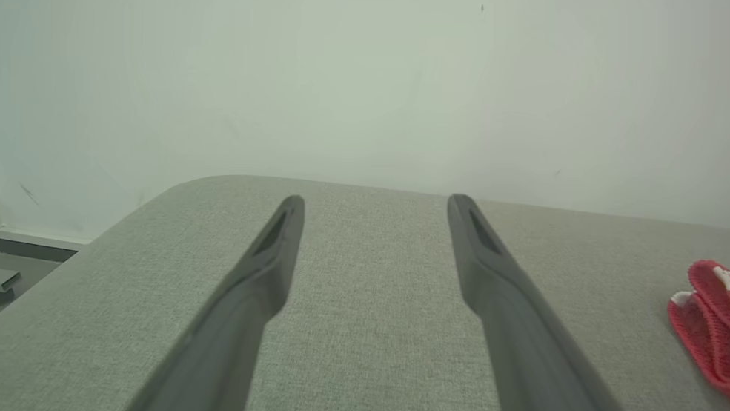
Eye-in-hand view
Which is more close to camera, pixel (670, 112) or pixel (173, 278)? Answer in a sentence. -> Of pixel (670, 112) and pixel (173, 278), the shallower in depth is pixel (173, 278).
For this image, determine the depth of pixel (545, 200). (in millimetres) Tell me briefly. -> Pixel (545, 200) has a depth from the camera of 640mm.
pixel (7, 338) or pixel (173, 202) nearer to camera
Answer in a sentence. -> Comparing how far pixel (7, 338) and pixel (173, 202) are from the camera, the nearer is pixel (7, 338).
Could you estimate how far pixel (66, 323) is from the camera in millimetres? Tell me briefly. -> The picture puts pixel (66, 323) at a depth of 268mm.
